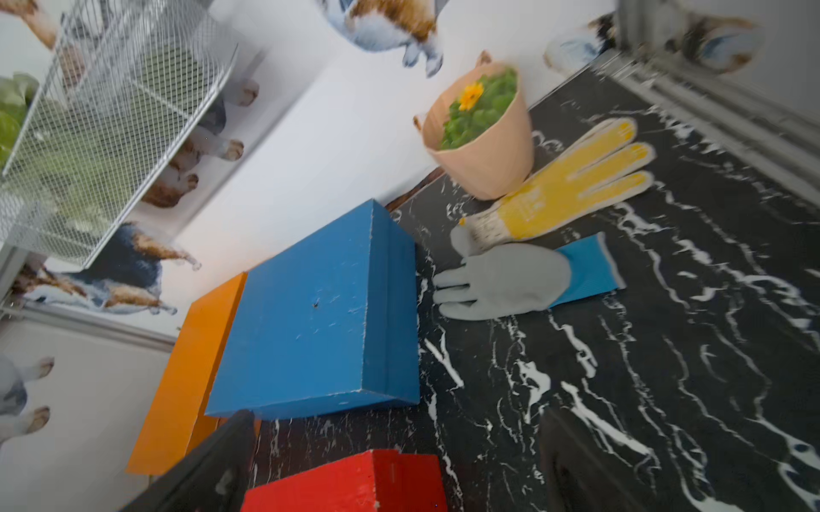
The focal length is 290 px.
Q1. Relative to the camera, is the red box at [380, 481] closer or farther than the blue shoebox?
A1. closer

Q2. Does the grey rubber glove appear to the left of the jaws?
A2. No.

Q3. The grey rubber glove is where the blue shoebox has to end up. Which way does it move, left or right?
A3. right

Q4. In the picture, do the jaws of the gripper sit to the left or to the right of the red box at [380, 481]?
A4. right

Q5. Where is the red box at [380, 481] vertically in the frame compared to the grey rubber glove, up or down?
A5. down

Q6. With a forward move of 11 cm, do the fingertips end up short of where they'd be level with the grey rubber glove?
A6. Yes.

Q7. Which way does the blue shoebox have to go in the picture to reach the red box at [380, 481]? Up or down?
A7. down

